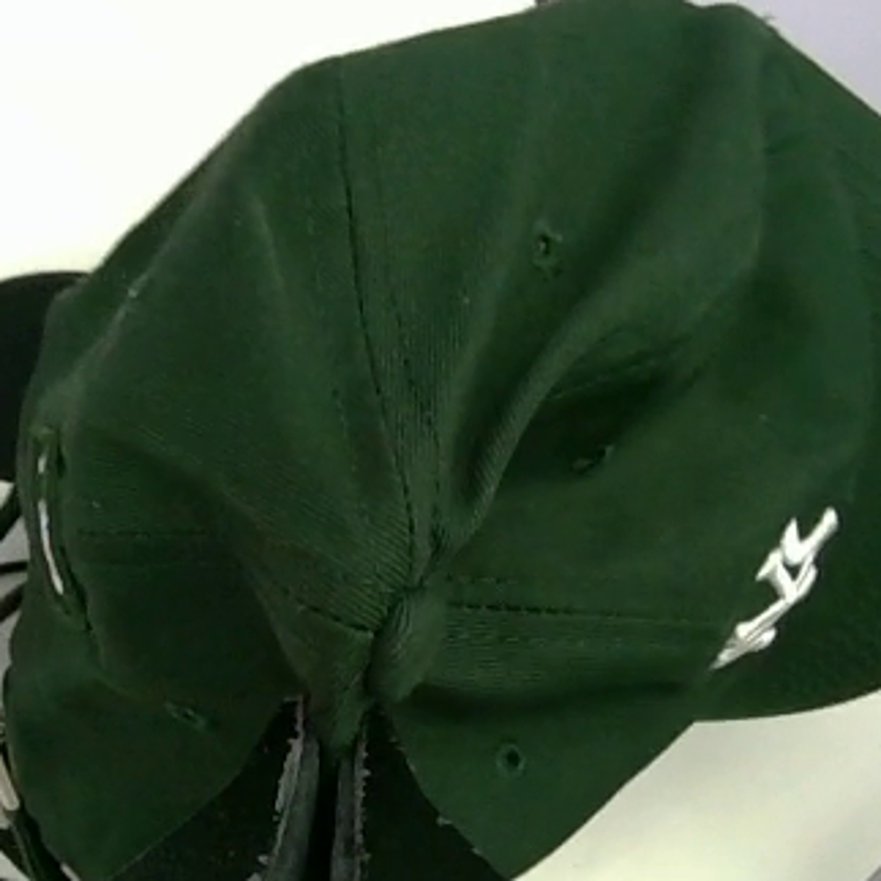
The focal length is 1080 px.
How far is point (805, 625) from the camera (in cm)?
24.6
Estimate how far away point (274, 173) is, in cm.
14.7
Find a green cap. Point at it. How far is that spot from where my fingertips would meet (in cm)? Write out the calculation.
Where the fingertips would meet: at (345, 719), depth ≈ 14.9 cm
Green cap: at (530, 405), depth ≈ 14.4 cm
Ahead = object depth - fingertip depth = 14.4 - 14.9 = -0.5 cm
Right of the fingertips ≈ 2.5 cm
Down from the fingertips ≈ -4.3 cm
Total distance = √(ahead² + right² + down²) = √((-0.5)² + 2.5² + (-4.3)²) = 5.0 cm
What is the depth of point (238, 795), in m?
0.106
